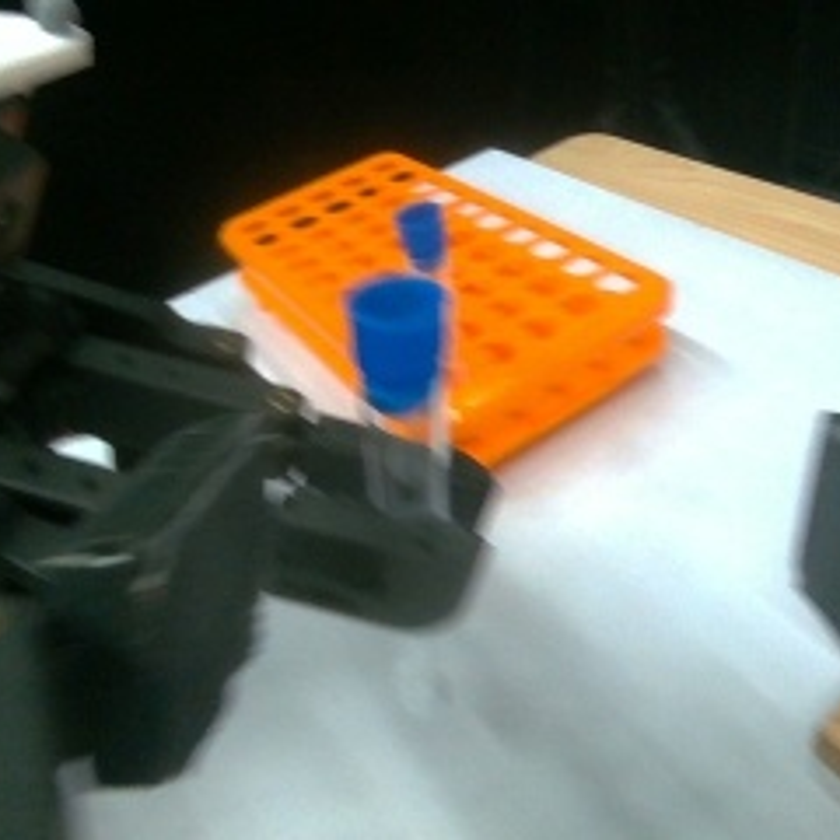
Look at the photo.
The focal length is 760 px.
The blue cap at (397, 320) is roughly 1.4 centimeters across.
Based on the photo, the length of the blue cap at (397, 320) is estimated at 2.3 centimeters.
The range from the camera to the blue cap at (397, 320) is 12.1 centimeters.
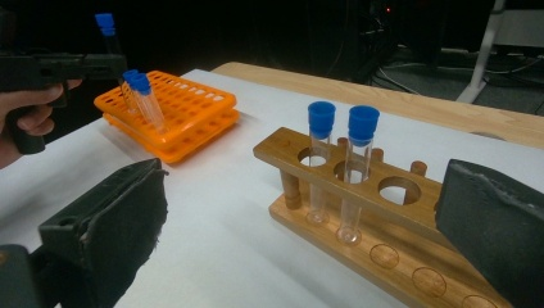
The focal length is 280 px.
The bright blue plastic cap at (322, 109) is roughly 1.4 centimeters across.
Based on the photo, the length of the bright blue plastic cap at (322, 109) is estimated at 2.2 centimeters.
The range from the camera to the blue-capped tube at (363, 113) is 15.4 centimeters.
